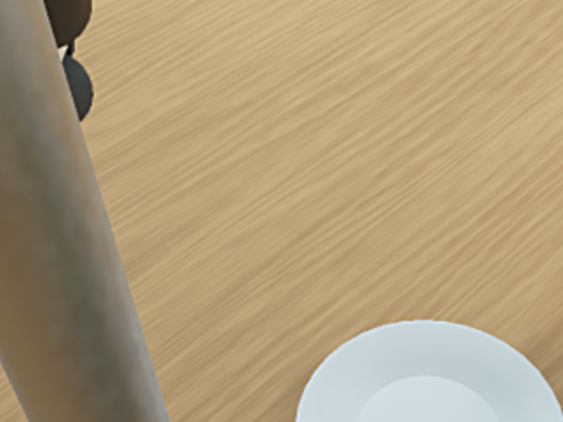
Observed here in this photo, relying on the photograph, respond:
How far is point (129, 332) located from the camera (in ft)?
1.118

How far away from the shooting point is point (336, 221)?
860 millimetres

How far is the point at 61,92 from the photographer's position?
0.282 metres

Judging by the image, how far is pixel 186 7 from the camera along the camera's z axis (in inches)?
44.63

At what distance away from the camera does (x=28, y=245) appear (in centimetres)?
29.1

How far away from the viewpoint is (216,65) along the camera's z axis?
104.7 centimetres
